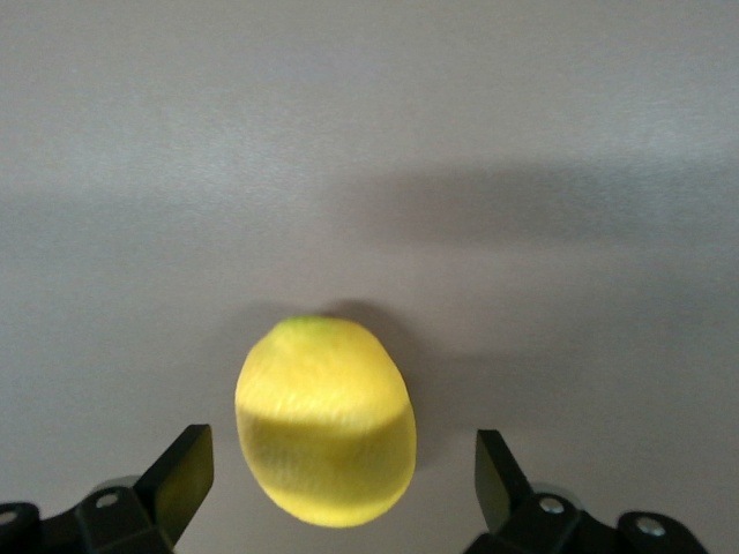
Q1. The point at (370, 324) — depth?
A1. That's 7.7 in.

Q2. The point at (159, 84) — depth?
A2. That's 7.1 in.

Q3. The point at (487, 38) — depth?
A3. That's 6.7 in.

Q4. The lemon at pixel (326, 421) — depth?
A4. That's 5.6 in.

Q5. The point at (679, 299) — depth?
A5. That's 7.3 in.

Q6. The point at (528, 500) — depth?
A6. That's 4.3 in.

